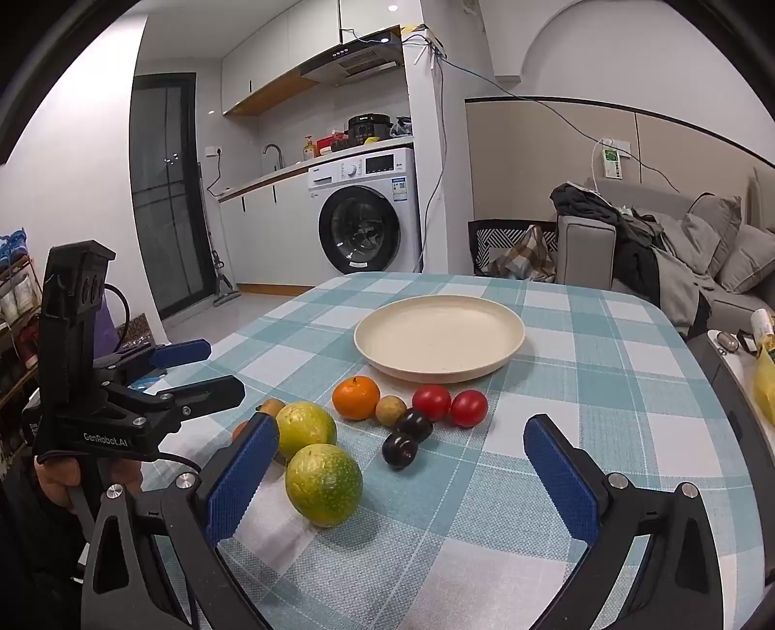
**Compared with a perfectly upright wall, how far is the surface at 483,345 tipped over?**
roughly 89°

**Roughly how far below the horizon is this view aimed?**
roughly 23°

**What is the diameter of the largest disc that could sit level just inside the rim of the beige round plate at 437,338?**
roughly 7 inches

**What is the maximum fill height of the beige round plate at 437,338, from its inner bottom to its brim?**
roughly 1 inch

